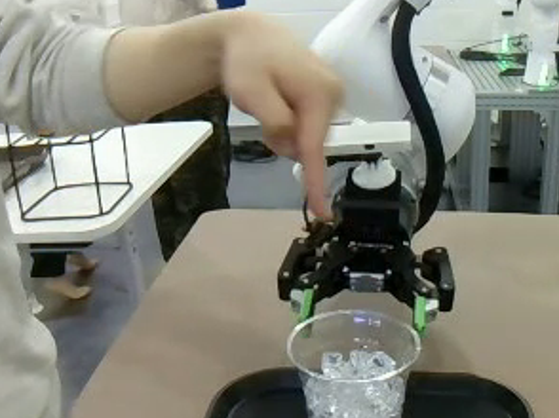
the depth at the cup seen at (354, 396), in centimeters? 43.6 centimeters
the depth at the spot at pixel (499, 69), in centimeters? 263.6 centimeters
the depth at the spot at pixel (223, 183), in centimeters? 271.8 centimeters
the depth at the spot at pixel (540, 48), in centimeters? 231.8 centimeters
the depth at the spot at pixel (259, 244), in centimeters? 87.5 centimeters
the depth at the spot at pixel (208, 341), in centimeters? 66.8 centimeters
